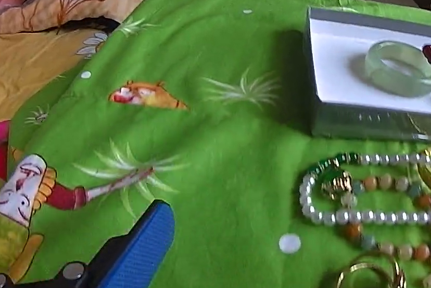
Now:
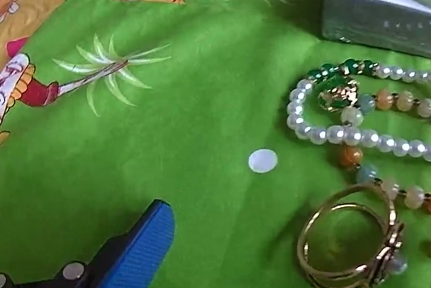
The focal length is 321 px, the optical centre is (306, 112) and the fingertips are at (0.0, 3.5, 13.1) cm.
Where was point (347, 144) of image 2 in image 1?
[352, 223]
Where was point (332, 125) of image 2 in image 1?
[337, 209]
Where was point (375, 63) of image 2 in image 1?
[357, 153]
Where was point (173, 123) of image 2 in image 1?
[209, 223]
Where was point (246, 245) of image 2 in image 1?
out of view
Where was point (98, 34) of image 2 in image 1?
[113, 139]
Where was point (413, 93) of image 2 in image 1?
[390, 174]
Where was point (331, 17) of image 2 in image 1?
[319, 120]
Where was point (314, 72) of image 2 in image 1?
[313, 167]
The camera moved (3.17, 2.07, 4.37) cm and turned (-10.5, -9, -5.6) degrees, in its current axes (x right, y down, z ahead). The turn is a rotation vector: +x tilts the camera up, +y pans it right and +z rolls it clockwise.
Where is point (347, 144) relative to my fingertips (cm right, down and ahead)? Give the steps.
Match in image 1: (352, 223)
Lens distortion: small
With the camera's turn undone = (352, 223) rotated by (10.5, 9, 5.6) degrees = (393, 169)
Parallax in x = 393 - 347 = 46 px
Pixels from centre = 393 - 306 = 87 px
Depth = (focal length × move right - pixels from centre × move ahead) / parallax = (321 × 3.17 - 87 × 4.37) / 46 = (1017.57 - 380.19) / 46 = 637.38 / 46 = 13.9 cm
Right of the camera = (x - centre x) × depth / focal length = (347 - 306) × 13.9 / 321 = 1.8 cm
Down from the camera = (y - centre y) × depth / focal length = (144 - 112) × 13.9 / 321 = 1.4 cm
From the fingertips = (right, down, depth) - fingertips = (1.8, 1.4, 13.9) - (0.0, 3.5, 13.1) = (1.8, -2.1, 0.8) cm
Is that point where the fingertips would close? no
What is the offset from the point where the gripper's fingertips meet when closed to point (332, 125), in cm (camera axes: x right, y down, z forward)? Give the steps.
Match in image 1: (337, 209)
Lens distortion: small
With the camera's turn undone = (337, 209) rotated by (10.5, 9, 5.6) degrees = (380, 154)
Parallax in x = 380 - 332 = 48 px
Pixels from centre = 380 - 306 = 74 px
Depth = (focal length × move right - pixels from centre × move ahead) / parallax = (321 × 3.17 - 74 × 4.37) / 48 = (1017.57 - 323.38) / 48 = 694.19 / 48 = 14.5 cm
Right of the camera = (x - centre x) × depth / focal length = (332 - 306) × 14.5 / 321 = 1.2 cm
Down from the camera = (y - centre y) × depth / focal length = (125 - 112) × 14.5 / 321 = 0.6 cm
From the fingertips = (right, down, depth) - fingertips = (1.2, 0.6, 14.5) - (0.0, 3.5, 13.1) = (1.2, -2.9, 1.4) cm
Is that point where the fingertips would close? no
